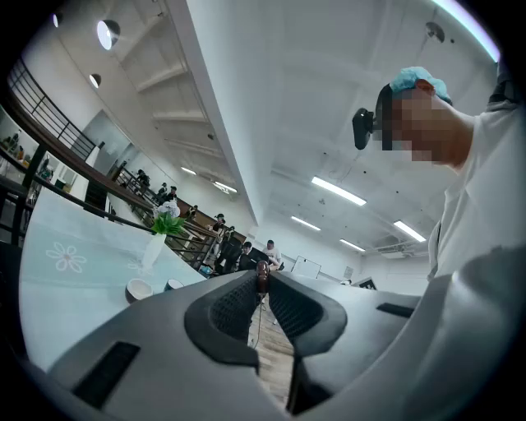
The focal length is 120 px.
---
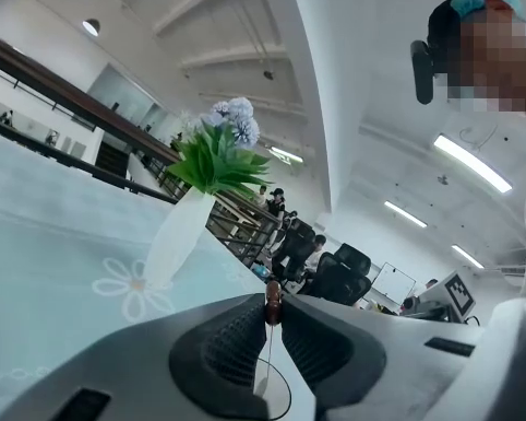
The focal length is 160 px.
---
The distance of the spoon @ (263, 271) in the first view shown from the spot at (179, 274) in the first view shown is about 0.9m.
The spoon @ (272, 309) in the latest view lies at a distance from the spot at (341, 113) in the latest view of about 2.4m.
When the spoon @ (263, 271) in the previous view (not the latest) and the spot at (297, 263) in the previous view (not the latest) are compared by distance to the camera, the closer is the spoon @ (263, 271) in the previous view (not the latest).
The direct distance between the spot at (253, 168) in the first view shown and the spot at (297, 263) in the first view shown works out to 4.4m.
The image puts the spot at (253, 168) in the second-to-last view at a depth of 2.6m.
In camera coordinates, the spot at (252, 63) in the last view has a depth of 2.9m.
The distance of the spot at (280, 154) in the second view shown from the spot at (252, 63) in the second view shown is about 3.0m.
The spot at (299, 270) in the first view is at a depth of 5.0m.
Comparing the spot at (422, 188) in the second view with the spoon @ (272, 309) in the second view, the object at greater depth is the spot at (422, 188) in the second view.
